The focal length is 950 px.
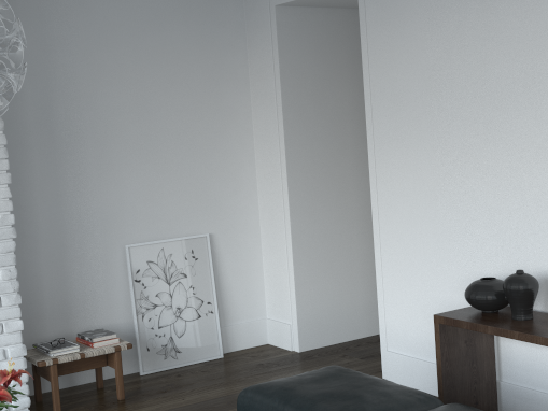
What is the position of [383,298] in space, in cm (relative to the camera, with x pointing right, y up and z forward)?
(68, -57, 589)

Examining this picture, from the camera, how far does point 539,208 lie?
4.73 meters

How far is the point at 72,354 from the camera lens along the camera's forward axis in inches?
227

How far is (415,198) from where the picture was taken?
5526 mm

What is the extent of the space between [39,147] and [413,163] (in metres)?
2.41

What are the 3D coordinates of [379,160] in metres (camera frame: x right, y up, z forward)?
(0.64, 0.27, 5.77)

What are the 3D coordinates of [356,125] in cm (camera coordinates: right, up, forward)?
(61, 59, 698)

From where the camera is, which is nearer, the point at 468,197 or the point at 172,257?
the point at 468,197

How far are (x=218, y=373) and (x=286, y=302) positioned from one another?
786mm

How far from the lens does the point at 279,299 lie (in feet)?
22.8

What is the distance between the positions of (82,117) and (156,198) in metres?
0.76

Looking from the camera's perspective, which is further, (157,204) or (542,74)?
(157,204)

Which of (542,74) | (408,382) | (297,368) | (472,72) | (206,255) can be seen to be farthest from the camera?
(206,255)

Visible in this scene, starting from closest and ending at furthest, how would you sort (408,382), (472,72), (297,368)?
(472,72) < (408,382) < (297,368)

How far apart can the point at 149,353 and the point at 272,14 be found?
2.48 metres

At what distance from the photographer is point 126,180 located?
6472 millimetres

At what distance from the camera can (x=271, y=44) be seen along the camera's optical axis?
21.8ft

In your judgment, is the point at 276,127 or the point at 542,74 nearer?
the point at 542,74

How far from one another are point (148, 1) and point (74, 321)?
7.26 feet

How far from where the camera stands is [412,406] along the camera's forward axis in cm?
399

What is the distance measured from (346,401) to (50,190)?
2.95 meters

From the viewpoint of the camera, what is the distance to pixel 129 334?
6533 mm

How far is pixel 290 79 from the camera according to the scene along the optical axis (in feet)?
21.9
